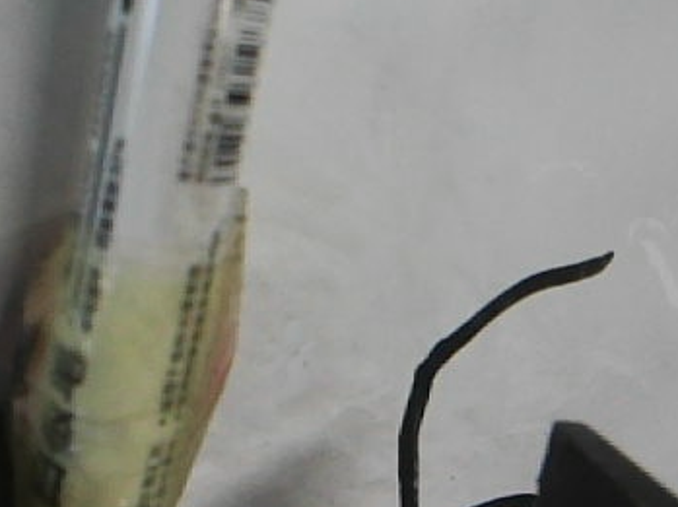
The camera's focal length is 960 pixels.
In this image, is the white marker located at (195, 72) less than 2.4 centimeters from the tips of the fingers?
no
